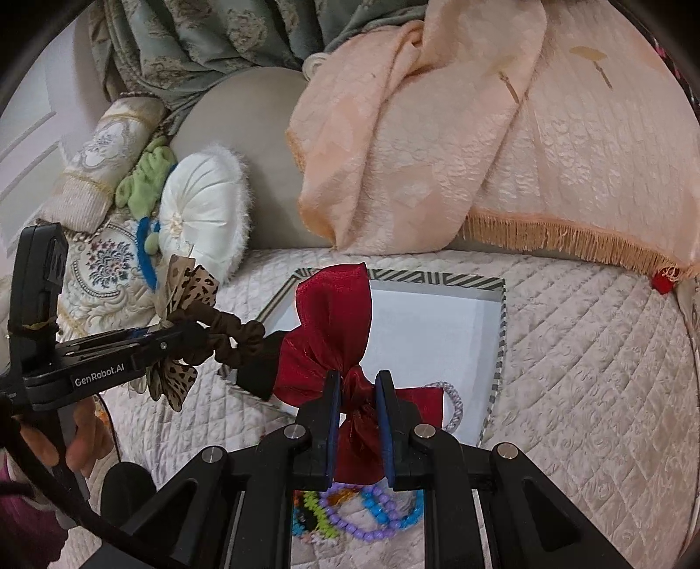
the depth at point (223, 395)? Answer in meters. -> The depth is 0.345m.
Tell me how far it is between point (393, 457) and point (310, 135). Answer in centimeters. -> Approximately 52.1cm.
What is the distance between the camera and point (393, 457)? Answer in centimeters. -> Roughly 6.7cm.
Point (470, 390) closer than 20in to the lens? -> yes
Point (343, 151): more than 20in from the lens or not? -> no
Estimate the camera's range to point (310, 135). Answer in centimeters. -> I'd say 42.5cm.
